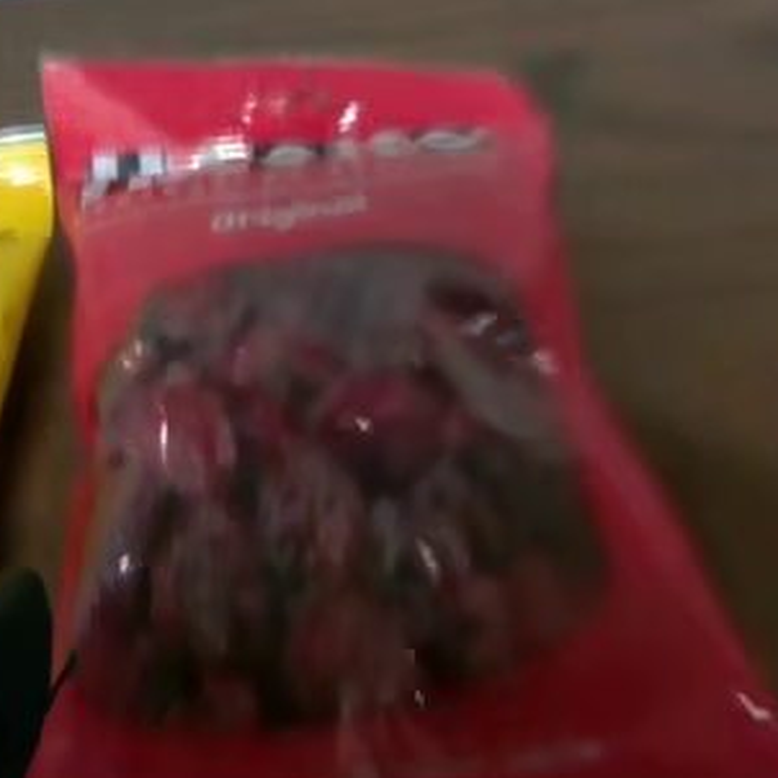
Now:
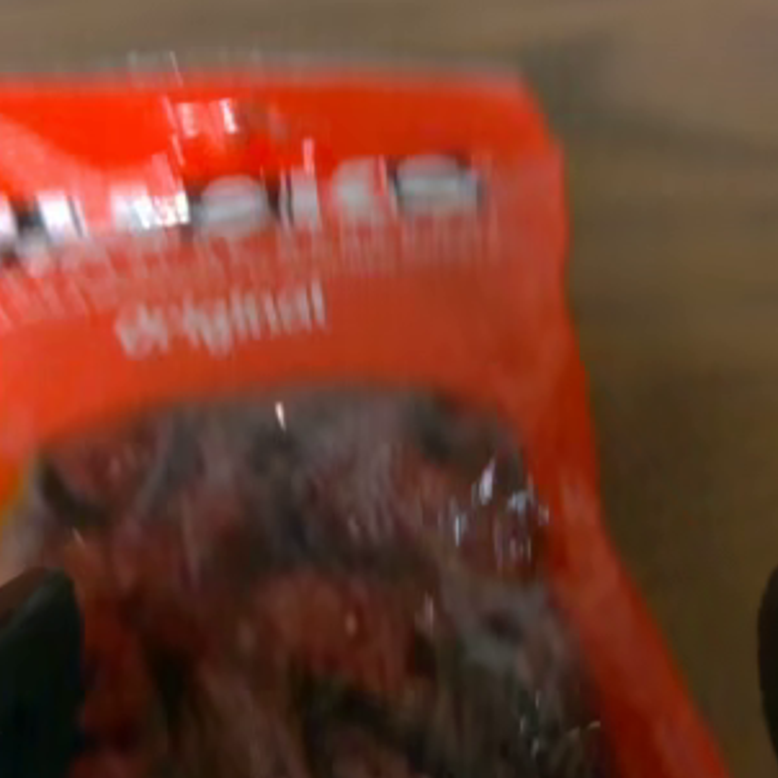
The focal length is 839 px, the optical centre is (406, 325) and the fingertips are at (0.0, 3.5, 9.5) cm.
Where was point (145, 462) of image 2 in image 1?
[229, 305]
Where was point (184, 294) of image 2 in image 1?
[254, 200]
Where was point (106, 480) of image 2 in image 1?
[200, 316]
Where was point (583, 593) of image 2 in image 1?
[570, 395]
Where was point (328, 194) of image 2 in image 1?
[366, 134]
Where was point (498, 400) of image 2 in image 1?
[499, 267]
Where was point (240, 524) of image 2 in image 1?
[303, 343]
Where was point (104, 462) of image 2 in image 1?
[197, 304]
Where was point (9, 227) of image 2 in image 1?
[117, 161]
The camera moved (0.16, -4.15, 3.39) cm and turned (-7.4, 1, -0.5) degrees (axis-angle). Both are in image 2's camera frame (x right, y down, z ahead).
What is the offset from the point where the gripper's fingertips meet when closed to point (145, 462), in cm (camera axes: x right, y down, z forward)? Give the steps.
Match in image 1: (229, 305)
Lens distortion: small
Corrected for the turn = (229, 305) rotated by (7.4, -1, 0.5) degrees = (212, 194)
Parallax in y = 194 - 462 = -268 px
Pixels from centre = 194 - 325 = -131 px
Depth = (focal length · move down - pixels from centre · move ahead) / parallax = (839 · (-4.15) - (-131) · 3.39) / (-268) = (-3481.85 - (-444.09)) / (-268) = -3037.76 / (-268) = 11.3 cm
Right of the camera = (x - centre x) · depth / focal length = (145 - 406) · 11.3 / 839 = -3.5 cm
Down from the camera = (y - centre y) · depth / focal length = (462 - 325) · 11.3 / 839 = 1.8 cm
Offset = (right, down, depth) - fingertips = (-3.5, 1.8, 11.3) - (0.0, 3.5, 9.5) = (-3.5, -1.7, 1.8) cm
If I closed now, would that point be between the fingertips? no
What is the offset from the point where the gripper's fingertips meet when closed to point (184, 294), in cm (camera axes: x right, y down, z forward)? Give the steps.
Match in image 1: (254, 200)
Lens distortion: small
Corrected for the turn = (254, 200) rotated by (7.4, -1, 0.5) degrees = (236, 84)
Parallax in y = 84 - 294 = -210 px
Pixels from centre = 84 - 325 = -241 px
Depth = (focal length · move down - pixels from centre · move ahead) / parallax = (839 · (-4.15) - (-241) · 3.39) / (-210) = (-3481.85 - (-816.99)) / (-210) = -2664.86 / (-210) = 12.7 cm
Right of the camera = (x - centre x) · depth / focal length = (184 - 406) · 12.7 / 839 = -3.4 cm
Down from the camera = (y - centre y) · depth / focal length = (294 - 325) · 12.7 / 839 = -0.5 cm
Offset = (right, down, depth) - fingertips = (-3.4, -0.5, 12.7) - (0.0, 3.5, 9.5) = (-3.4, -4.0, 3.2) cm
If I closed now, would that point be between the fingertips? no
